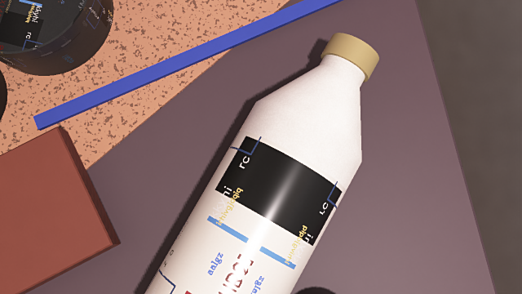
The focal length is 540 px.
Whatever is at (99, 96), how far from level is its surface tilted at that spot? Approximately 0°
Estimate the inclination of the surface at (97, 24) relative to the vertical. Approximately 2°
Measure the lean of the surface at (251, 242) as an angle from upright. Approximately 84°
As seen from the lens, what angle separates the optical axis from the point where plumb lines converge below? Approximately 9°
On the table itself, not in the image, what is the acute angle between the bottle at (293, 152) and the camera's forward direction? Approximately 34°
